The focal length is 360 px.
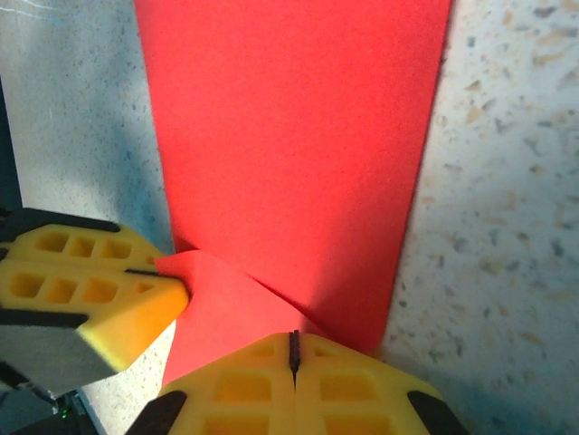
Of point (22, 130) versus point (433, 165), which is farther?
point (22, 130)

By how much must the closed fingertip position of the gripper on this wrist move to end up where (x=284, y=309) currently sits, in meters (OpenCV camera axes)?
(-0.003, -0.009, 0.010)

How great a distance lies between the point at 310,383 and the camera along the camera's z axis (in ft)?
0.213

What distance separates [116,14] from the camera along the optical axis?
0.553 feet

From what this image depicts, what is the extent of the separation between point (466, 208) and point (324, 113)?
0.038 metres

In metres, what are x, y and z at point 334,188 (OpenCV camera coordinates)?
(0.010, -0.008, 0.084)

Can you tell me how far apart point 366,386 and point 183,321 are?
106mm

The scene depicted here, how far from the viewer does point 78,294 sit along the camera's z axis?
0.401 feet

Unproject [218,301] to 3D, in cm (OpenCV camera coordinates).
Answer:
(-2.7, 3.0, 13.1)

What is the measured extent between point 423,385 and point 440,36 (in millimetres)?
62

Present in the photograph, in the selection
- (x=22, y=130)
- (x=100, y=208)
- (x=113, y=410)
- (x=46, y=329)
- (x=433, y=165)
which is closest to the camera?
(x=433, y=165)

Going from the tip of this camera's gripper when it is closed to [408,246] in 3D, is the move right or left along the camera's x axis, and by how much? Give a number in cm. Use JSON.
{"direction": "right", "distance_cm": 2.3}

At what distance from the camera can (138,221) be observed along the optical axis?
18.6 centimetres

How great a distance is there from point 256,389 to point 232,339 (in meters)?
0.061

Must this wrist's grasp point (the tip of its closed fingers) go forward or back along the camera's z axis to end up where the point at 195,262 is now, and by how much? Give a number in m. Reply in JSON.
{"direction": "forward", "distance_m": 0.044}

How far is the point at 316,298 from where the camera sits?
9.3cm

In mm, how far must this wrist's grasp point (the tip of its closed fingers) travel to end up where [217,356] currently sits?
56

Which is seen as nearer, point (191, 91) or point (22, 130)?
point (191, 91)

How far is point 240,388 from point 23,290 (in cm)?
9.8

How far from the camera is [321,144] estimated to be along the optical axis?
8.5 cm

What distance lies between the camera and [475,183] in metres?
0.061

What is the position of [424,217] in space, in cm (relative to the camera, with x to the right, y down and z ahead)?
(2.6, -0.1, 6.9)

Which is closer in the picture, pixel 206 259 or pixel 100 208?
pixel 206 259

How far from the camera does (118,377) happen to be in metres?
0.271

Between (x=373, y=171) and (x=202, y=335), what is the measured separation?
0.341 ft

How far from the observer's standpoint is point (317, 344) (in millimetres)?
82

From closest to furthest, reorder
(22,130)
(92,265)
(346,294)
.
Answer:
1. (346,294)
2. (92,265)
3. (22,130)
